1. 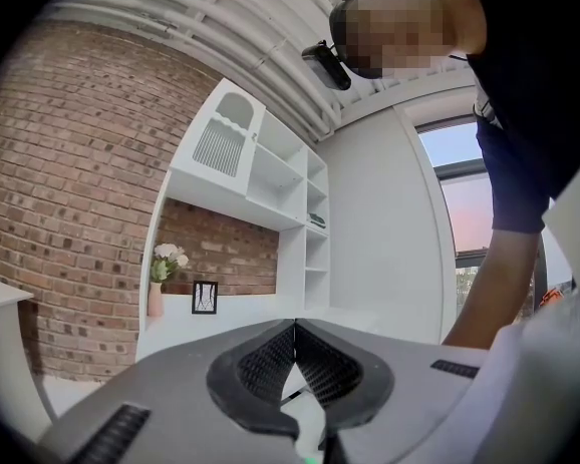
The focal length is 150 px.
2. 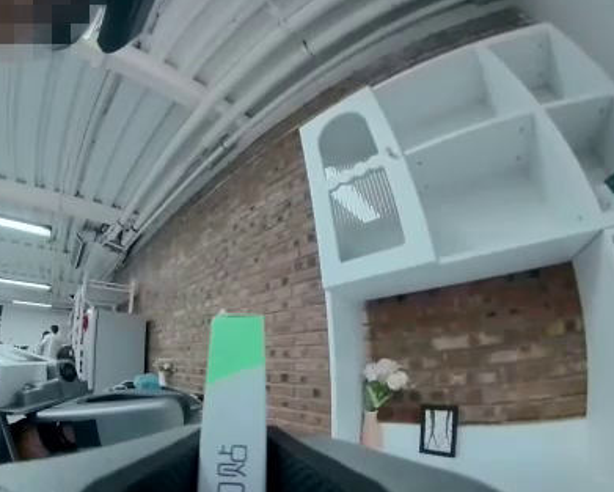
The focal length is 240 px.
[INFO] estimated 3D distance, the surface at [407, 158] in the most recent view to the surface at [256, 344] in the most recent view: 31 in.
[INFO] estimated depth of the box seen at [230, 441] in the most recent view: 3 in.
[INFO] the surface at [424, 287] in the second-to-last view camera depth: 32 in.
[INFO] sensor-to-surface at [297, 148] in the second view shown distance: 60 in.
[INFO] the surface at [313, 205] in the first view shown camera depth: 51 in.
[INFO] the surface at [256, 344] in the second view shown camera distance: 4 in.
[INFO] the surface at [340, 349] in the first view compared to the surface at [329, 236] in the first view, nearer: The surface at [340, 349] in the first view.
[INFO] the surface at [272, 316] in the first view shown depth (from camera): 35 in.
